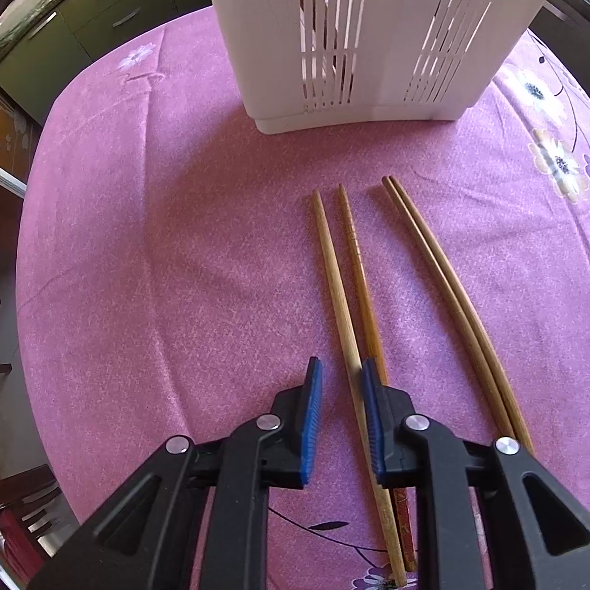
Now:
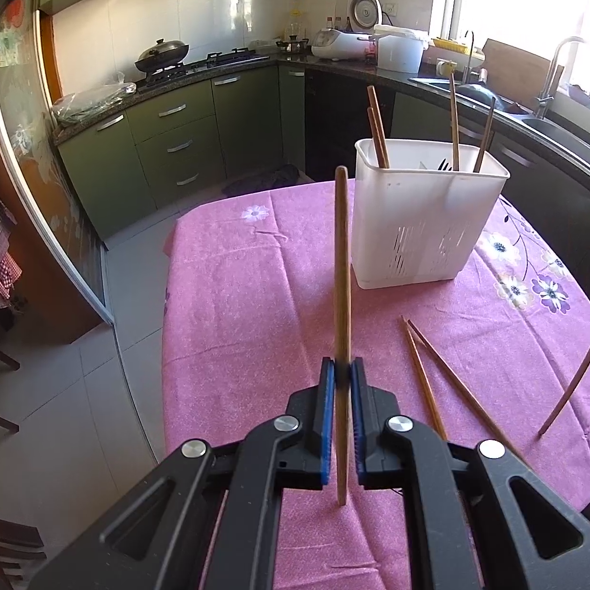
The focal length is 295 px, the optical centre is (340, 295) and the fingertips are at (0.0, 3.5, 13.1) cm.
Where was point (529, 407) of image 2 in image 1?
[557, 391]
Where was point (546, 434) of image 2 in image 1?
[570, 437]
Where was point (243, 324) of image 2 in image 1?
[79, 234]
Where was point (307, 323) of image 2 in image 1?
[155, 216]
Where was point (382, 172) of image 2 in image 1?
out of view
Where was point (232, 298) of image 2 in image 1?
[73, 193]
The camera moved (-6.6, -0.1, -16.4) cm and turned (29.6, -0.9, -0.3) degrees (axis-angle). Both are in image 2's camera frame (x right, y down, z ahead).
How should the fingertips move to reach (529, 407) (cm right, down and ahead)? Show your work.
Match in image 1: (557, 391)
Lens distortion: large, but it mostly cancels out here
Corrected for the turn = (557, 391) rotated by (-29.6, 0.9, 0.3) degrees = (656, 624)
Shift in y = 624 - 407 = 217 px
Pixels from centre = 624 - 295 = 329 px
Depth = (focal length · move down - pixels from centre · move ahead) / shift = (295 · (-0.1) - 329 · (-16.4)) / 217 = (-29.5 - (-5395.6)) / 217 = 5366.1 / 217 = 24.7 cm
Right of the camera ≈ 19.8 cm
Down from the camera ≈ 11.9 cm
From the fingertips = (right, down, depth) - fingertips = (19.8, 11.9, 24.7) - (0.0, 3.5, 13.1) = (19.8, 8.4, 11.6) cm
Would closing now pinch that exact spot? no
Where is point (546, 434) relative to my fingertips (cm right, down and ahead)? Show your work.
Match in image 1: (570, 437)
Lens distortion: large, but it mostly cancels out here
Corrected for the turn = (570, 437) rotated by (-29.6, 0.9, 0.3) degrees = (716, 730)
Shift in y = 730 - 434 = 296 px
Pixels from centre = 730 - 295 = 435 px
Depth = (focal length · move down - pixels from centre · move ahead) / shift = (295 · (-0.1) - 435 · (-16.4)) / 296 = (-29.5 - (-7134)) / 296 = 7104.5 / 296 = 24.0 cm
Right of the camera ≈ 22.8 cm
Down from the camera ≈ 15.5 cm
From the fingertips = (right, down, depth) - fingertips = (22.8, 15.5, 24.0) - (0.0, 3.5, 13.1) = (22.8, 12.0, 10.9) cm
Would closing now pinch that exact spot? no
